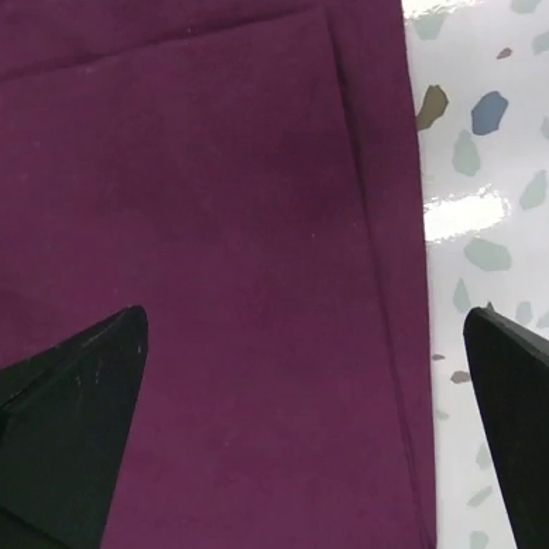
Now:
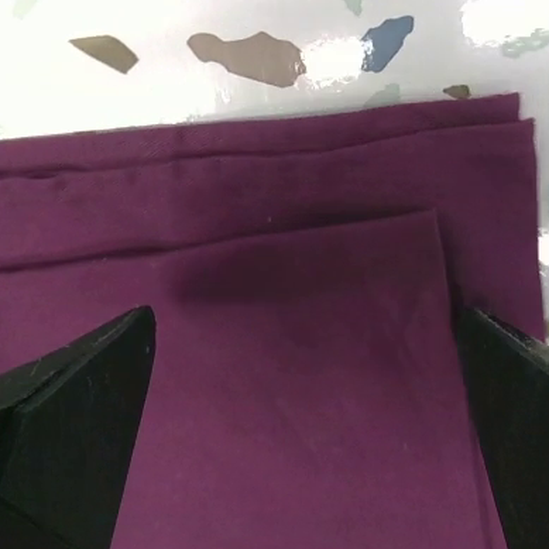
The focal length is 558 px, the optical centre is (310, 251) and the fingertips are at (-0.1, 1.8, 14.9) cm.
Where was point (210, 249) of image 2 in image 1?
[138, 53]
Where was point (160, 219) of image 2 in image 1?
[91, 29]
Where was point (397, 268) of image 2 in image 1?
[297, 64]
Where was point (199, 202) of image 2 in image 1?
[126, 12]
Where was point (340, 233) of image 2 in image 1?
[249, 34]
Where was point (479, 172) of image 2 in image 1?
out of view
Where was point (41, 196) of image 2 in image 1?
out of view
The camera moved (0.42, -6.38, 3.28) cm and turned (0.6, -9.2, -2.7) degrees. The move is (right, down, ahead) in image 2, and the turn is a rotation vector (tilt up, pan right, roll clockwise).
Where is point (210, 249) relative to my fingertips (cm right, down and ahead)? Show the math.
Match in image 1: (138, 53)
Lens distortion: small
Corrected for the turn = (138, 53) rotated by (-0.6, 9.2, 2.7) degrees = (242, 61)
Shift in y = 61 - 249 = -188 px
Pixels from centre = 61 - 251 = -190 px
Depth = (focal length × move down - pixels from centre × move ahead) / shift = (558 × (-6.38) - (-190) × 3.28) / (-188) = (-3560.04 - (-623.2)) / (-188) = -2936.84 / (-188) = 15.6 cm
Right of the camera = (x - centre x) × depth / focal length = (210 - 310) × 15.6 / 558 = -2.8 cm
Down from the camera = (y - centre y) × depth / focal length = (249 - 251) × 15.6 / 558 = -0.1 cm
From the fingertips = (right, down, depth) - fingertips = (-2.8, -0.1, 15.6) - (-0.1, 1.8, 14.9) = (-2.7, -1.9, 0.7) cm
If I closed now, would that point be between the fingertips? no
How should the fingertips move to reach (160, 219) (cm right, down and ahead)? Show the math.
Match in image 1: (91, 29)
Lens distortion: small
Corrected for the turn = (91, 29) rotated by (-0.6, 9.2, 2.7) degrees = (200, 38)
Shift in y = 38 - 219 = -181 px
Pixels from centre = 38 - 251 = -213 px
Depth = (focal length × move down - pixels from centre × move ahead) / shift = (558 × (-6.38) - (-213) × 3.28) / (-181) = (-3560.04 - (-698.64)) / (-181) = -2861.4 / (-181) = 15.8 cm
Right of the camera = (x - centre x) × depth / focal length = (160 - 310) × 15.8 / 558 = -4.2 cm
Down from the camera = (y - centre y) × depth / focal length = (219 - 251) × 15.8 / 558 = -0.9 cm
From the fingertips = (right, down, depth) - fingertips = (-4.2, -0.9, 15.8) - (-0.1, 1.8, 14.9) = (-4.1, -2.7, 0.9) cm
If I closed now, would that point be between the fingertips? no
